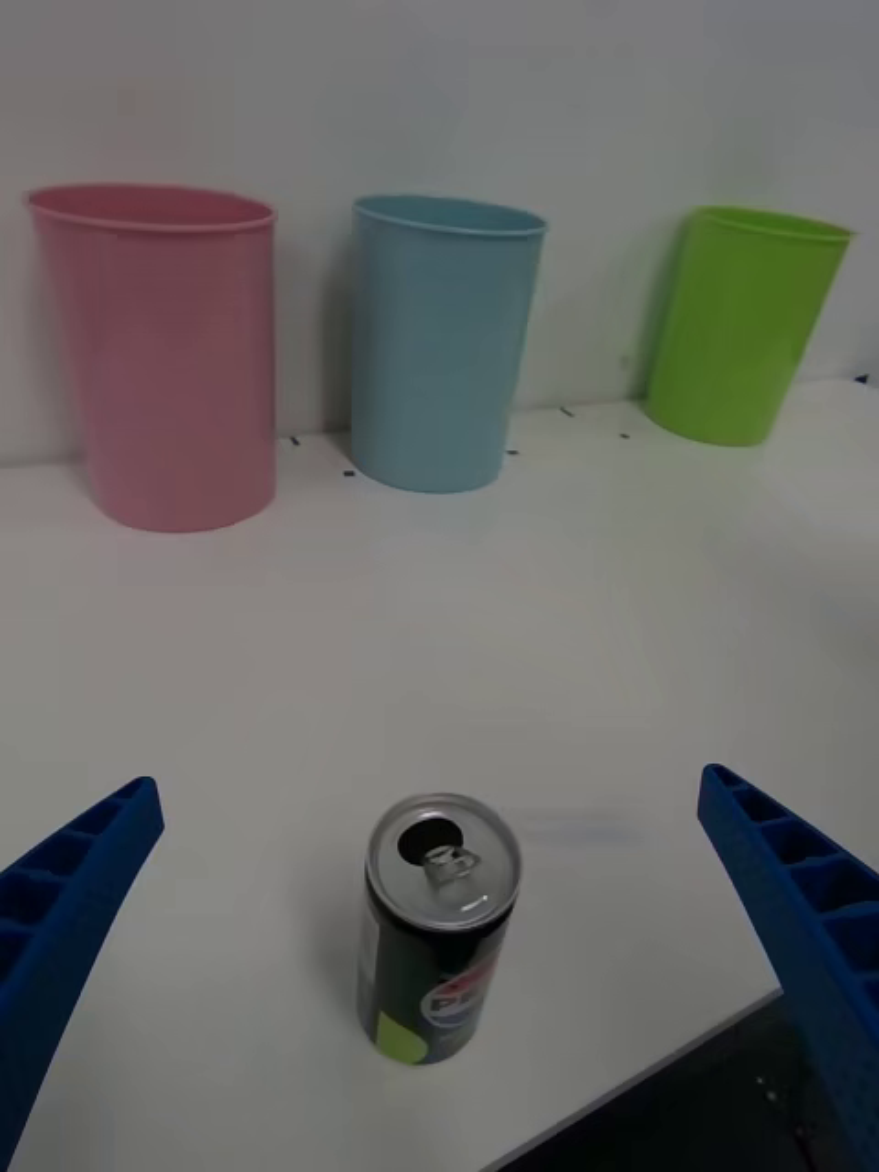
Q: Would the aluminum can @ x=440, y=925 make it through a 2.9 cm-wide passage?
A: no
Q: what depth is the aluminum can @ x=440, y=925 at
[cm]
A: That's 22.2 cm.
